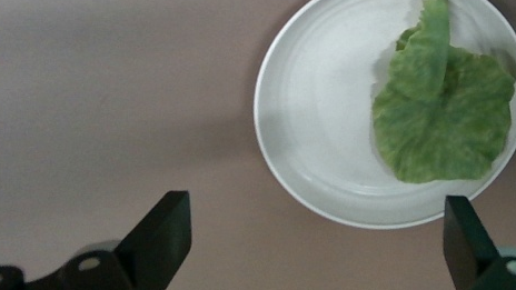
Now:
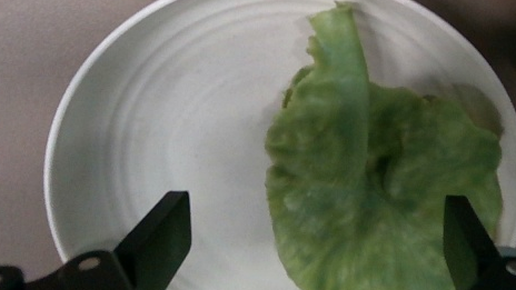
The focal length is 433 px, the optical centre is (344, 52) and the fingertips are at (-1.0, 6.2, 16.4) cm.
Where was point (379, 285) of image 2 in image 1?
[429, 170]
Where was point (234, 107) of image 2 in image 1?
[362, 48]
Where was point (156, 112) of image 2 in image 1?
[315, 47]
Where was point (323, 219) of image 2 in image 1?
[405, 122]
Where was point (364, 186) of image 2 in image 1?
[436, 102]
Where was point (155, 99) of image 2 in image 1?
[316, 39]
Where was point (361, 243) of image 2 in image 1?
[422, 143]
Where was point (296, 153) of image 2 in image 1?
[404, 77]
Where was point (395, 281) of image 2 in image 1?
[439, 168]
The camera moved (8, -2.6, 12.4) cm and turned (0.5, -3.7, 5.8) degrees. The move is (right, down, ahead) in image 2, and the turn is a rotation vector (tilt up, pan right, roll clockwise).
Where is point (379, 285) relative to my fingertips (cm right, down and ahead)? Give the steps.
Same point in image 1: (429, 170)
Lens distortion: small
With the camera's turn undone = (429, 170) rotated by (-0.5, 3.7, -5.8) degrees = (471, 165)
Disparity in y = 165 - 285 = -120 px
Pixels from centre = 165 - 52 = 113 px
Depth = (focal length * move down - pixels from centre * move ahead) / disparity = (433 * (-2.6) - 113 * 12.4) / (-120) = (-1125.8 - 1401.2) / (-120) = -2527 / (-120) = 21.1 cm
Right of the camera = (x - centre x) * depth / focal length = (379 - 344) * 21.1 / 433 = 1.7 cm
Down from the camera = (y - centre y) * depth / focal length = (285 - 52) * 21.1 / 433 = 11.4 cm
From the fingertips = (right, down, depth) - fingertips = (1.7, 11.4, 21.1) - (-1.0, 6.2, 16.4) = (2.7, 5.2, 4.7) cm
If I closed now, would that point be between the fingertips? no
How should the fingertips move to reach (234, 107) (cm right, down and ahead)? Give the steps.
Same point in image 1: (362, 48)
Lens distortion: small
With the camera's turn undone = (362, 48) rotated by (-0.5, 3.7, -5.8) degrees = (390, 49)
Disparity in x = 390 - 234 = 156 px
Pixels from centre = 390 - 344 = 46 px
Depth = (focal length * move right - pixels from centre * move ahead) / disparity = (433 * 8 - 46 * 12.4) / 156 = (3464 - 570.4) / 156 = 2893.6 / 156 = 18.5 cm
Right of the camera = (x - centre x) * depth / focal length = (234 - 344) * 18.5 / 433 = -4.7 cm
Down from the camera = (y - centre y) * depth / focal length = (107 - 52) * 18.5 / 433 = 2.3 cm
From the fingertips = (right, down, depth) - fingertips = (-4.7, 2.3, 18.5) - (-1.0, 6.2, 16.4) = (-3.7, -3.9, 2.1) cm
If I closed now, would that point be between the fingertips? no
